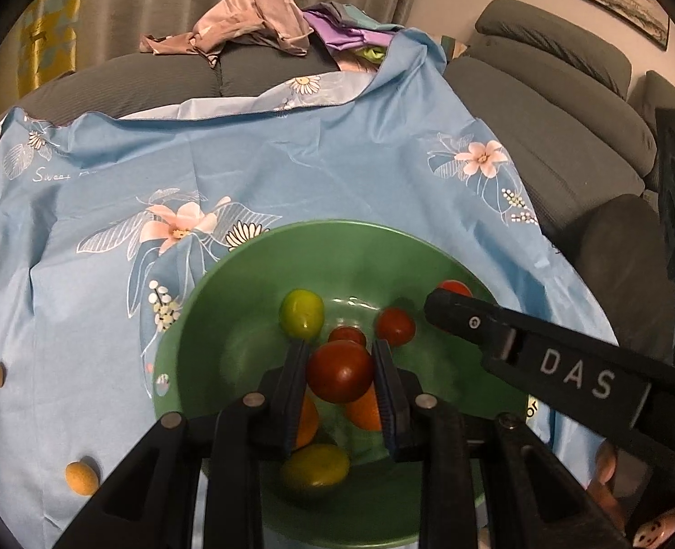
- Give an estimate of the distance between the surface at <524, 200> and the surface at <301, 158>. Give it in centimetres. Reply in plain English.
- The distance of the surface at <524, 200> from the surface at <301, 158> is about 40 cm.
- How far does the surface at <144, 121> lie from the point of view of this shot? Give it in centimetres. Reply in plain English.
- In camera coordinates, the surface at <144, 121> has a depth of 36 cm.
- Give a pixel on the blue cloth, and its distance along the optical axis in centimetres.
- <296, 162>, 40 cm
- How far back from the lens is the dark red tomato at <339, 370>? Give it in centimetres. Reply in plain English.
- From the lens, the dark red tomato at <339, 370> is about 11 cm away.
